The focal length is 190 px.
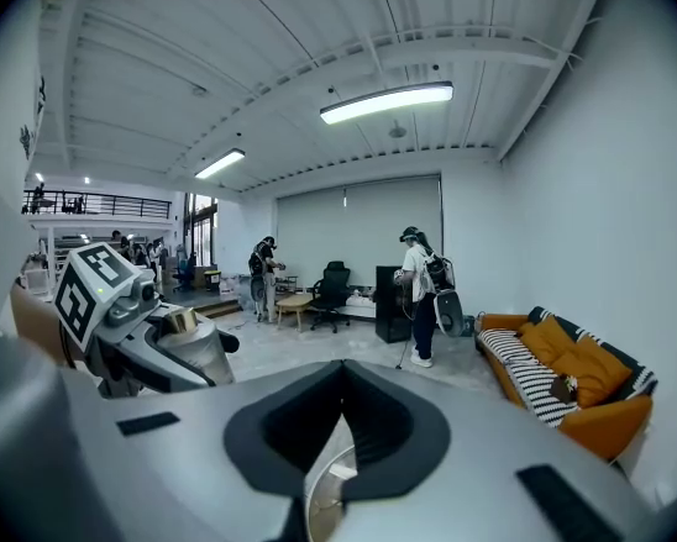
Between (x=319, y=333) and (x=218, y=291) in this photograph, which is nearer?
(x=319, y=333)

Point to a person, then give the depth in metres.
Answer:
[420,290], 1.780 metres

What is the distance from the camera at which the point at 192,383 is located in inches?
4.60

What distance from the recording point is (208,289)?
4.984m

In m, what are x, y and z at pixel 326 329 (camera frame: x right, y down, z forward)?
(-0.204, 1.004, 3.138)

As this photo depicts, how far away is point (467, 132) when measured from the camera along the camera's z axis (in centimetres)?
199.5

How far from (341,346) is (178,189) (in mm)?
4615

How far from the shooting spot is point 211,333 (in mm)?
163

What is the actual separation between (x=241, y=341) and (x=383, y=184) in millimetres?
3670

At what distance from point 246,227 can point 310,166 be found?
244.8 cm

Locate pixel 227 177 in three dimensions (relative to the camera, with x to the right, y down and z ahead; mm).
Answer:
(-2447, -2067, 3525)

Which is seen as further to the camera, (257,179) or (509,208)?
(257,179)

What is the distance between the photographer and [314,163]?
10.818ft

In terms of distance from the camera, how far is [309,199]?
399.8cm

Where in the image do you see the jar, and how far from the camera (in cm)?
(187, 338), 14.4 cm

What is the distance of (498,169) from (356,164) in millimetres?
2521

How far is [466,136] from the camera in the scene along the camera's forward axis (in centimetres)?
208.6

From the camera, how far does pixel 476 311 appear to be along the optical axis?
2633 mm

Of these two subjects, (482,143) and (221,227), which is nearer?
(482,143)
